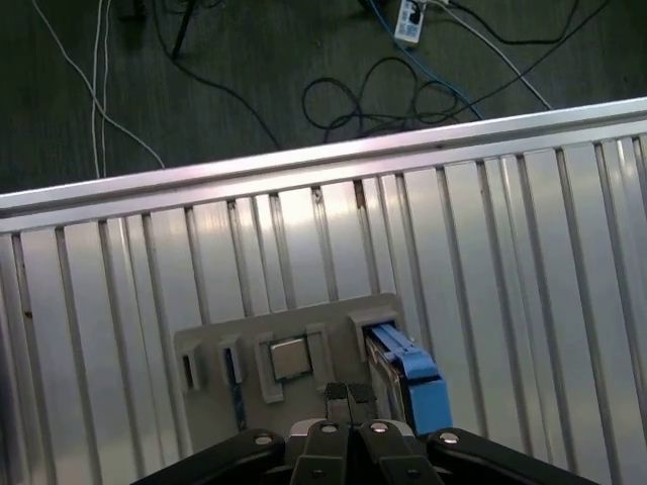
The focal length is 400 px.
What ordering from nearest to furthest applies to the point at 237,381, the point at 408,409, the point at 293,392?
the point at 408,409 → the point at 237,381 → the point at 293,392

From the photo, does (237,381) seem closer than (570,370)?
Yes

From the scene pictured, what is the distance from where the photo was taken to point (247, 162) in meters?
0.38

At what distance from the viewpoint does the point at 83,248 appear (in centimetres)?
36.9

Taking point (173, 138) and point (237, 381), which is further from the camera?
point (173, 138)

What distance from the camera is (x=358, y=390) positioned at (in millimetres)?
156

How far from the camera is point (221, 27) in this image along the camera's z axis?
4.004 ft

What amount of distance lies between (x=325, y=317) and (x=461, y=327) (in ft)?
0.43

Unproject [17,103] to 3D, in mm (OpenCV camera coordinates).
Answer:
(-924, -437, 1207)

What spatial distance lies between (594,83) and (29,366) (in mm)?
1593

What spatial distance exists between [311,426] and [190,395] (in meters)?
0.28

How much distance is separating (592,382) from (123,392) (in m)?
0.44

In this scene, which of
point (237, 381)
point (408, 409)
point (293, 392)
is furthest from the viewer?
point (293, 392)

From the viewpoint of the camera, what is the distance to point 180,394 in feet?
1.21

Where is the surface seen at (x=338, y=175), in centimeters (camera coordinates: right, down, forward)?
(1.6, -6.8, 37.8)

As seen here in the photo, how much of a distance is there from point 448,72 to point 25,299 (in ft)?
4.13

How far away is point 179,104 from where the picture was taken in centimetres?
121.1

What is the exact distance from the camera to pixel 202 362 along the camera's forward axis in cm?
35.3

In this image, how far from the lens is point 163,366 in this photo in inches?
14.49

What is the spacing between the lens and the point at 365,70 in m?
1.24

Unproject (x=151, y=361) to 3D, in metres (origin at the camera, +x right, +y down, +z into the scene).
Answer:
(-0.157, 0.105, 0.368)

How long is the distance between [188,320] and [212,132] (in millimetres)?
959

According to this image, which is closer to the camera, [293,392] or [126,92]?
[293,392]
